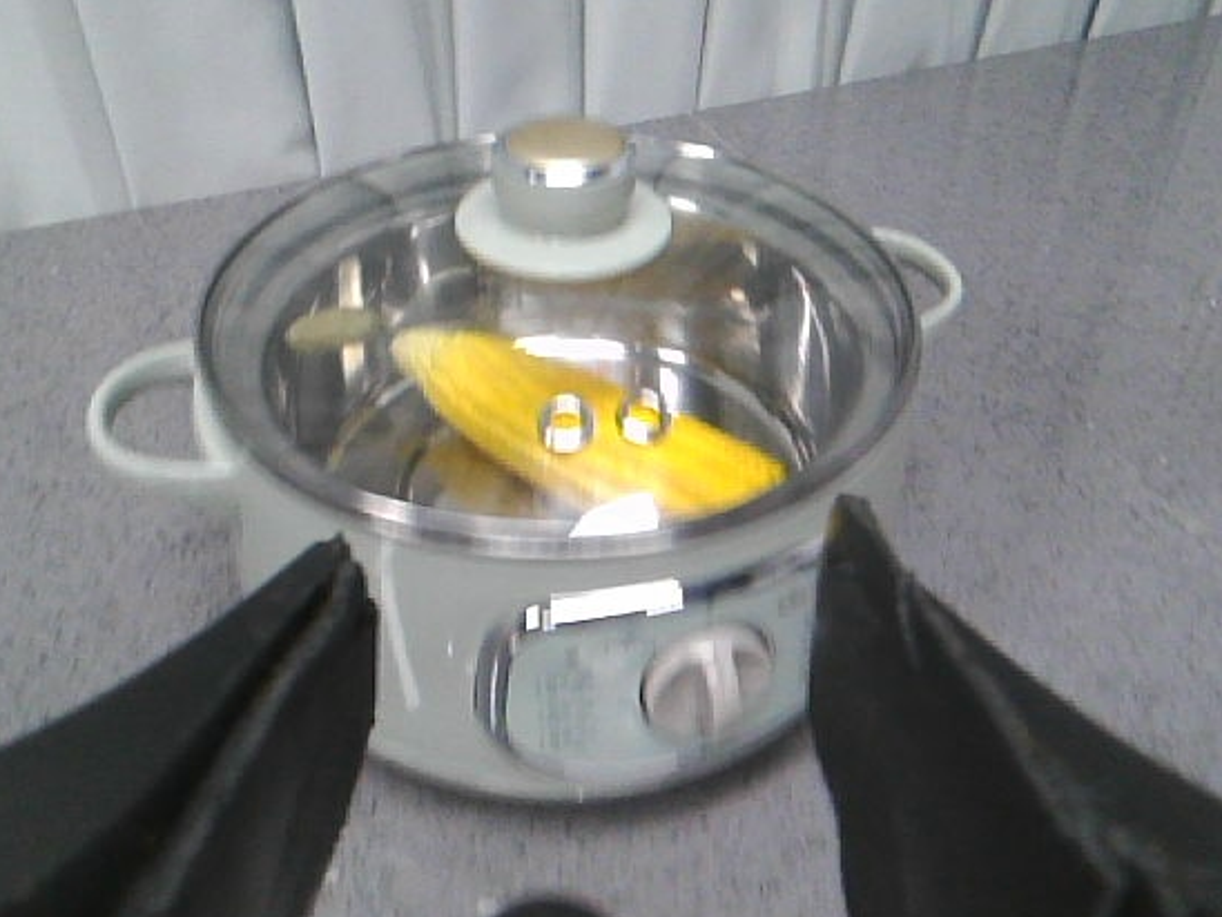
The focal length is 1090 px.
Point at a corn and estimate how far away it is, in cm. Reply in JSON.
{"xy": [500, 393], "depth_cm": 40.3}
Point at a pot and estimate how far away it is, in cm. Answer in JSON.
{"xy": [507, 454], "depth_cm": 39.8}
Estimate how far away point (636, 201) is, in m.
0.355
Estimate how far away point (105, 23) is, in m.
0.612
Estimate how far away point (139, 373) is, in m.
0.358
